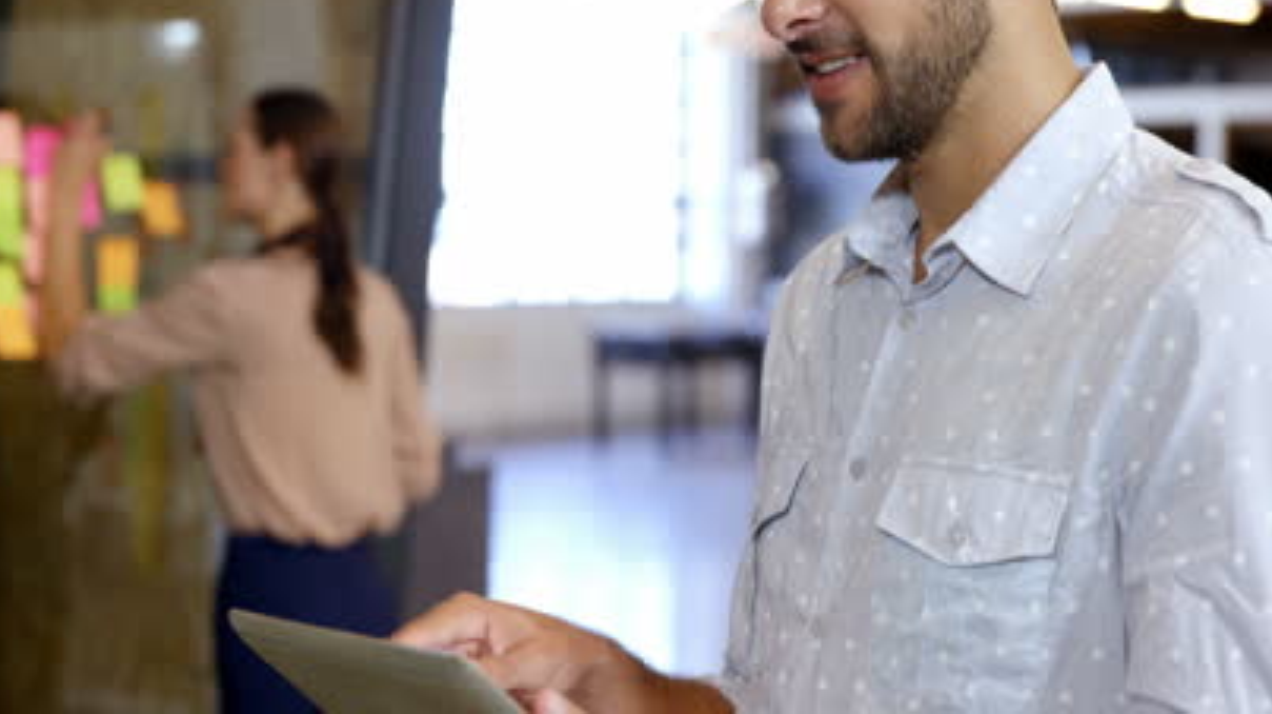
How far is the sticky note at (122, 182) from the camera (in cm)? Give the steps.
Edges: (122, 151), (122, 213)
Physical size ≈ 14.9 cm
Apparent size = 213 − 151 = 62 px
Focal length ≈ 1870 px
Distance = focal length × physical size ÷ apparent size = 1870 × 14.9 ÷ 62 = 449.4 cm
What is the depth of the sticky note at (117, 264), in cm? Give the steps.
Edges: (117, 234), (117, 287)
Physical size ≈ 12.9 cm
Apparent size = 287 − 234 = 53 px
Distance = focal length × physical size ÷ apparent size = 1870 × 12.9 ÷ 53 = 455.2 cm
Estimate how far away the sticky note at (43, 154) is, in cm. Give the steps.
Edges: (43, 124), (43, 178)
Physical size ≈ 12.9 cm
Apparent size = 178 − 124 = 54 px
Distance = focal length × physical size ÷ apparent size = 1870 × 12.9 ÷ 54 = 446.7 cm
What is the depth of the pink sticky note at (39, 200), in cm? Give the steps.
Edges: (38, 176), (35, 230)
Physical size ≈ 12.3 cm
Apparent size = √((38 − 35)² + (230 − 176)²) = 54 px
Distance = focal length × physical size ÷ apparent size = 1870 × 12.3 ÷ 54 = 425.9 cm
